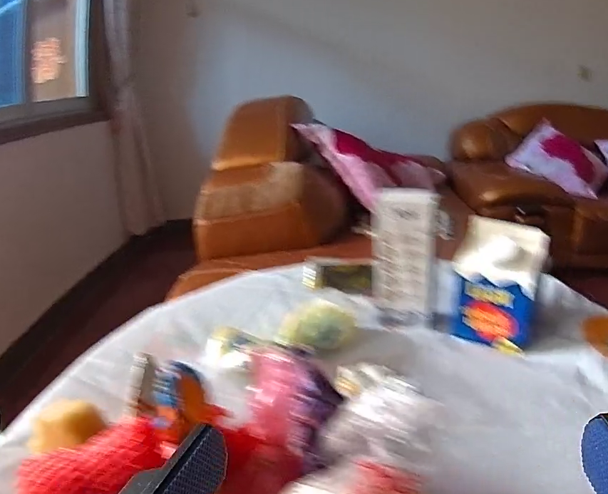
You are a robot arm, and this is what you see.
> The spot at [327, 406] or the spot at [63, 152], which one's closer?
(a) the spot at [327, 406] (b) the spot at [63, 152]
(a)
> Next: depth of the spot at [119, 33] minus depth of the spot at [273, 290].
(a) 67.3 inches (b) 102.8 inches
(a)
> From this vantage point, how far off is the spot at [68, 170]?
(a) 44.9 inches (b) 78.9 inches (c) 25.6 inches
(b)
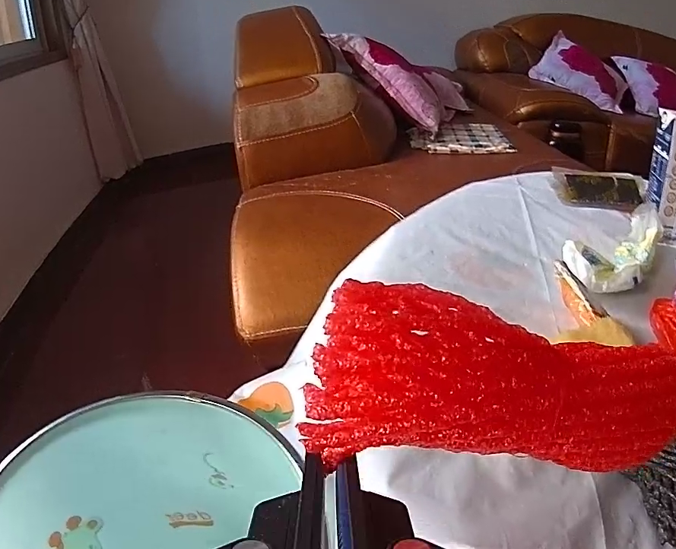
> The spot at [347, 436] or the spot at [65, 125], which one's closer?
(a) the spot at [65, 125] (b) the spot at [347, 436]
(b)
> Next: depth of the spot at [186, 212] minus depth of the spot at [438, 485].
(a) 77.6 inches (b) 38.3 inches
(a)
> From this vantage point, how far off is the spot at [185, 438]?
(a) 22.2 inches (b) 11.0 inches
(b)
